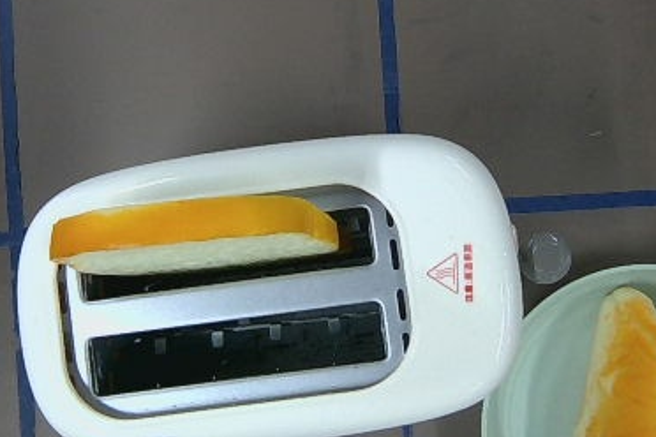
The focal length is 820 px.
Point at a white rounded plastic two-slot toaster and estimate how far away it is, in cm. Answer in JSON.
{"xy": [388, 332], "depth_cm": 35.7}
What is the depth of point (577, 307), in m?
0.507
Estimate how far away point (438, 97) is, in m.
0.518
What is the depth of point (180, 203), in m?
0.286
